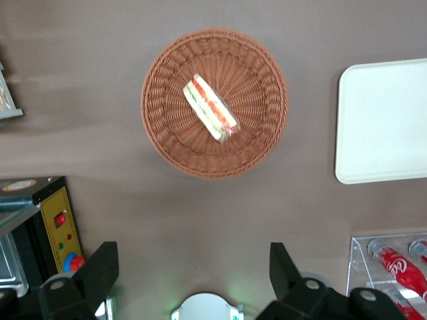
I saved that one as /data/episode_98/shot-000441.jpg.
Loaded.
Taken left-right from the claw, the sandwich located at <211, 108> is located 6 mm to the right.
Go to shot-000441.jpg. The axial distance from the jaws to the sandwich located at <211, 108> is 328 mm.
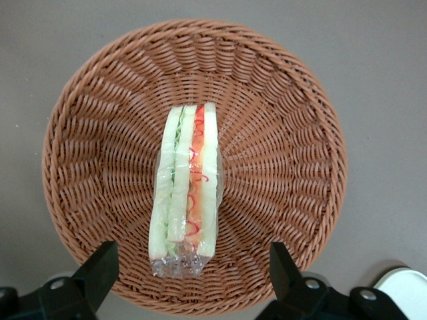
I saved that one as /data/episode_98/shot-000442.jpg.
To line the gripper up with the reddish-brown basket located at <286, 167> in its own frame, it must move 27 mm up.
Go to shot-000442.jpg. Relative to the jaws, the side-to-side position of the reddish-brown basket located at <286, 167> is 93 mm to the right.
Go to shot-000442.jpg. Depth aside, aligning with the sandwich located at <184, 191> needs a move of 11 mm to the left and 25 mm up.
